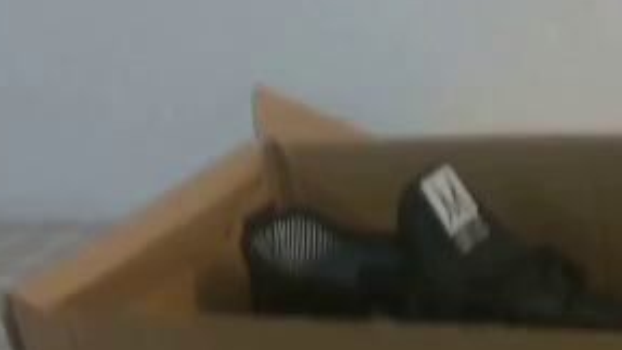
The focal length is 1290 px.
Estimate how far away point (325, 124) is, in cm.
72.2
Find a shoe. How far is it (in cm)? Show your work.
Position in the image: (316, 268)
Edge pixels: (245, 262), (402, 262)
Size in the image = 402 - 245 = 157 px
Actual size ~ 7.6 cm
Distance from the camera = focal length * actual size / size in the image = 1290 * 7.6 / 157 = 62.4 cm
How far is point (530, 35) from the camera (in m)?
0.80
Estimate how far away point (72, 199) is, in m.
0.99
